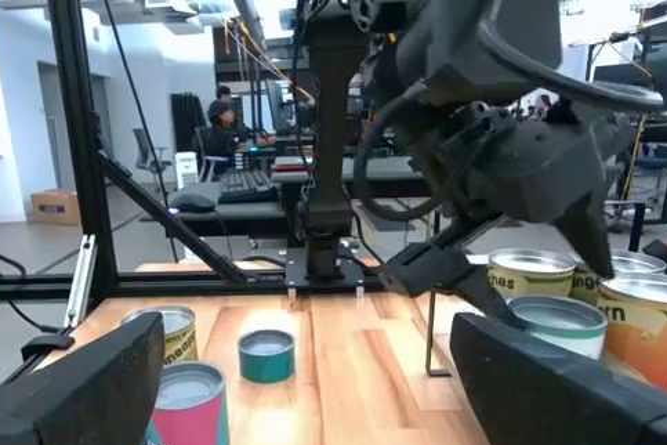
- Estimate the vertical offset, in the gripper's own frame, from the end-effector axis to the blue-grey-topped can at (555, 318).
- Down by 100 millimetres
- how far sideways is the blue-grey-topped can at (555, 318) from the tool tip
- Right by 193 millimetres
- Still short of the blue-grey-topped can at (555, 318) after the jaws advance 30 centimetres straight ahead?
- No
